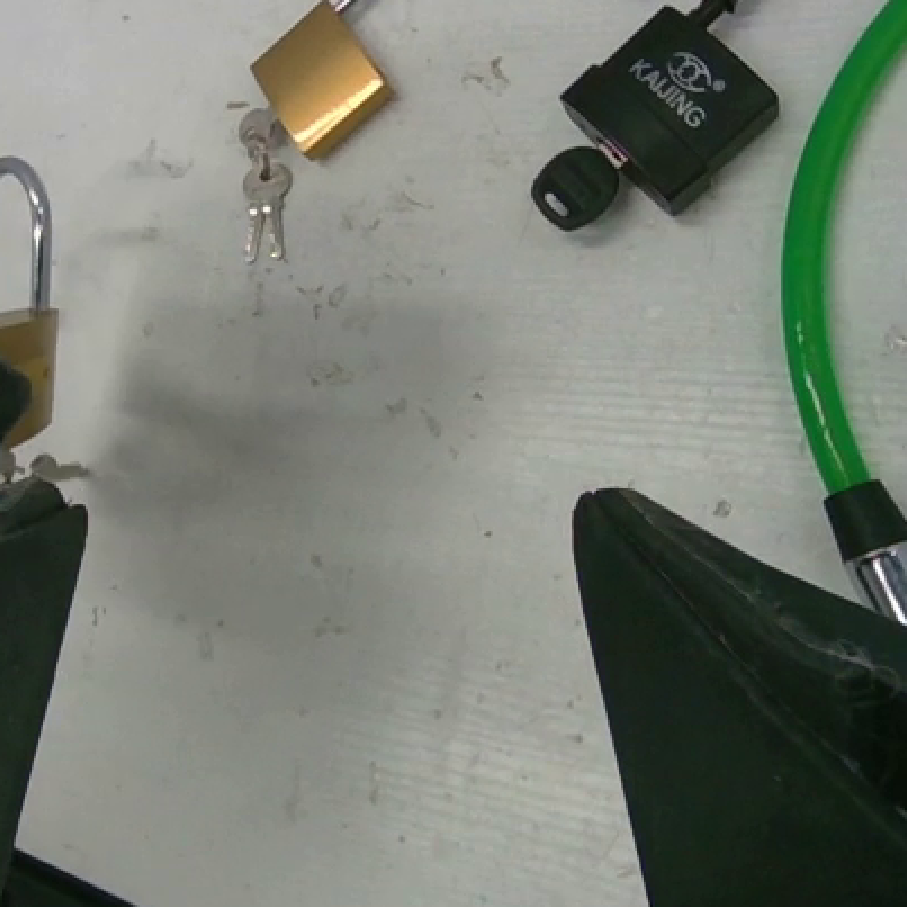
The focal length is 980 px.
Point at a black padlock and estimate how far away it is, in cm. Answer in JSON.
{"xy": [669, 106], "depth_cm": 31.9}
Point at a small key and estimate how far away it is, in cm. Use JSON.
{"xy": [266, 185], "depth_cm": 42.8}
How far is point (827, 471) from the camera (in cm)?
28.8
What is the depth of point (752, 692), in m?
0.086
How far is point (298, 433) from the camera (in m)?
0.399
